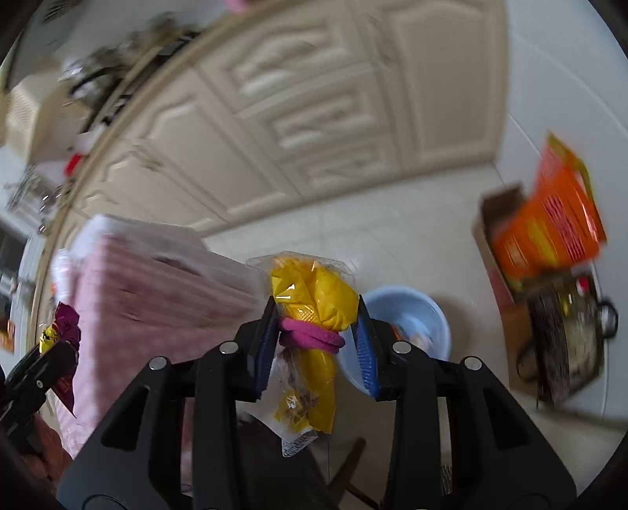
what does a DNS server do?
It translates domain names into IP addresses so computers can find each other.
By what amount is the pink-checked worktop at pixel (157, 282) deeper than the yellow bag at pixel (314, 314)? Answer in inches. Round it.
7
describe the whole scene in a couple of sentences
It's a tilted view of a kitchen with cream cabinets, a pale tiled floor and a table with a pink checked cloth. Two black gripper fingers hold a yellow packet with a purple band around it, above a light blue bin. On the right, an orange bag and some bottles sit in boxes or containers by the wall.
Tell me the distance from the viewpoint to the blue bin at pixel (408, 314). Answer in inches. Round it.
25
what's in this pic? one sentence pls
A black gripper holds a yellow packet with a purple band around it in a kitchen with cream cabinets.
